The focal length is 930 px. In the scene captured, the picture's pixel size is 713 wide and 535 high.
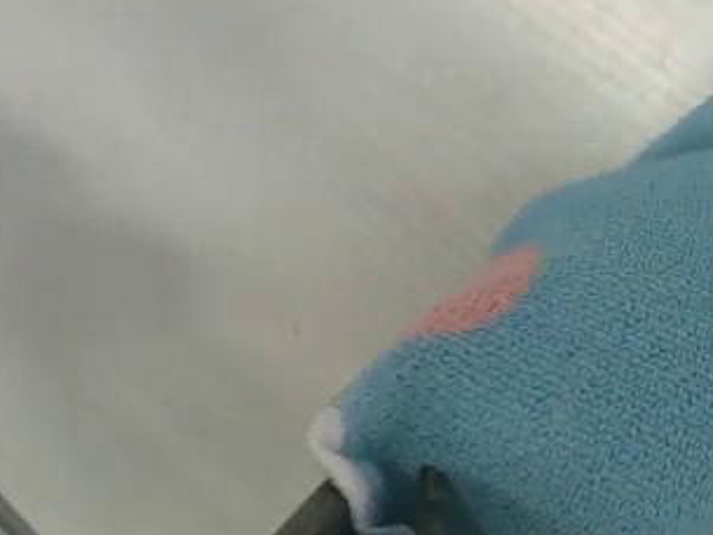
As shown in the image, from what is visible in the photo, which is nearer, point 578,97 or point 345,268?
point 578,97

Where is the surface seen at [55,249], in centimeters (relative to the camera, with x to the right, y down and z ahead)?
(-8.8, -0.4, 28.1)

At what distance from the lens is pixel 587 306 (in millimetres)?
150

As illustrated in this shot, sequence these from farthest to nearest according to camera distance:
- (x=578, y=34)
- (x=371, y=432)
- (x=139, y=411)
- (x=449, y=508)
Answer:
1. (x=139, y=411)
2. (x=578, y=34)
3. (x=371, y=432)
4. (x=449, y=508)

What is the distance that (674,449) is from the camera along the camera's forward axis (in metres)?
0.145

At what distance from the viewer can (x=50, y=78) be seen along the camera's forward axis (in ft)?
0.917

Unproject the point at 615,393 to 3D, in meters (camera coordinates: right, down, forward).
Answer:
(0.042, 0.020, 0.146)

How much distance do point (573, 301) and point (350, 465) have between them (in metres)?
0.046

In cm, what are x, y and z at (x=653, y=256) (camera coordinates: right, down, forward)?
(5.0, -0.2, 15.5)

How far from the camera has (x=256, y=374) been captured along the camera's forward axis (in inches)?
10.01

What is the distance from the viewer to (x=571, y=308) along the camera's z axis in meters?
0.150

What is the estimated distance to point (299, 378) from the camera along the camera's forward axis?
24.9cm

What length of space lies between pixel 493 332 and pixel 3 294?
19.1cm

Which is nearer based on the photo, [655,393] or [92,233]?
[655,393]

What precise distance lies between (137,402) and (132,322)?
0.076 ft

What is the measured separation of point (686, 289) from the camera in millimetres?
152

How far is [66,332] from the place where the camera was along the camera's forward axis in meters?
0.280

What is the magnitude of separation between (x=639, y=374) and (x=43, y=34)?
0.207m

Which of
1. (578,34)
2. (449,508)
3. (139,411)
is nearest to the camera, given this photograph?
(449,508)

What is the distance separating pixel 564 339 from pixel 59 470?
190 millimetres

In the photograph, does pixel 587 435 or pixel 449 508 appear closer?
pixel 449 508

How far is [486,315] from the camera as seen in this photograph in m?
0.149

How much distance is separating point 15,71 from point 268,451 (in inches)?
5.28
